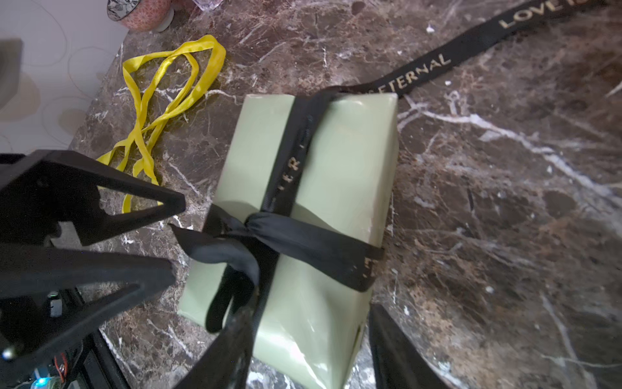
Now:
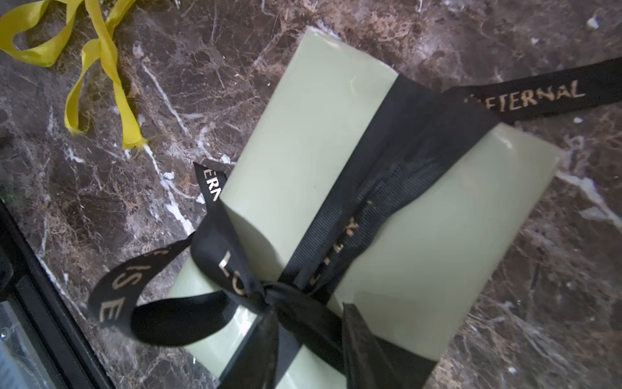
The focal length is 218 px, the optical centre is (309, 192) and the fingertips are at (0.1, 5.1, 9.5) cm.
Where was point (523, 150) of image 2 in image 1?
[369, 102]
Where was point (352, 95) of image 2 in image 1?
[273, 115]
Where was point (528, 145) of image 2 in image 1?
[371, 99]
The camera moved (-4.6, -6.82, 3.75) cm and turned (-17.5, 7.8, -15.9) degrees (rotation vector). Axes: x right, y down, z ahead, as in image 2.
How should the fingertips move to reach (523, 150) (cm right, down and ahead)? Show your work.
Match in image 1: (369, 102)
Lens distortion: small
Without the rotation = (369, 102) rotated by (17.5, -7.8, 15.9) degrees = (381, 37)
Disparity in x = 381 - 523 = -142 px
Pixels from centre = 381 - 309 = 72 px
Depth = (focal length · move right - pixels from centre · move ahead) / disparity = (218 · (-4.6) - 72 · 3.75) / (-142) = (-1002.8 - 270) / (-142) = -1272.8 / (-142) = 9.0 cm
Right of the camera = (x - centre x) · depth / focal length = (523 - 309) · 9.0 / 218 = 8.8 cm
Down from the camera = (y - centre y) · depth / focal length = (150 - 192) · 9.0 / 218 = -1.7 cm
From the fingertips = (right, down, depth) - fingertips = (8.8, -1.7, 9.0) - (0.1, 5.1, 9.5) = (8.7, -6.8, -0.5) cm
Between the fingers? no
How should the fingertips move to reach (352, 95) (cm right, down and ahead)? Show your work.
Match in image 1: (273, 115)
Lens distortion: small
Without the rotation = (273, 115) rotated by (17.5, -7.8, 15.9) degrees = (270, 11)
Disparity in y = 11 - 95 = -84 px
Pixels from centre = 11 - 192 = -181 px
Depth = (focal length · move down - pixels from centre · move ahead) / disparity = (218 · (-6.82) - (-181) · 3.75) / (-84) = (-1486.76 - (-678.75)) / (-84) = -808.01 / (-84) = 9.6 cm
Right of the camera ≈ 1.9 cm
Down from the camera ≈ -4.0 cm
From the fingertips = (right, down, depth) - fingertips = (1.9, -4.0, 9.6) - (0.1, 5.1, 9.5) = (1.8, -9.1, 0.1) cm
Between the fingers? no
